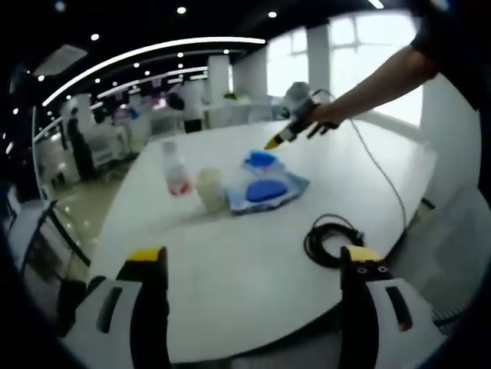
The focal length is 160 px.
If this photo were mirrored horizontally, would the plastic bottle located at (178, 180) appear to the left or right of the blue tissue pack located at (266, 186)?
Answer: right
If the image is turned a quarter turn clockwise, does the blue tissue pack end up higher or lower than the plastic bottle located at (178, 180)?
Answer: lower
